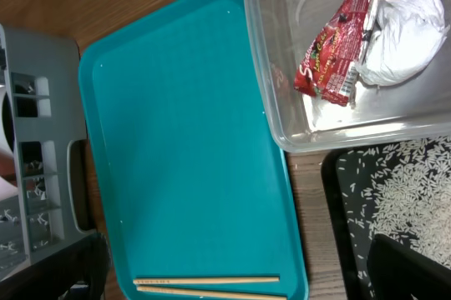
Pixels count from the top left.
(1) Gripper needs to face the red wrapper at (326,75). What's the shift across and up/down (cm)?
Solution: right by 8.8 cm; up by 2.6 cm
(2) What is the distance that the fingertips are from the white tissue (cm)?
Solution: 22.8 cm
(3) Along the approach direction, how far must the gripper still advance to reach the red wrapper (cm)?
Solution: 20.6 cm
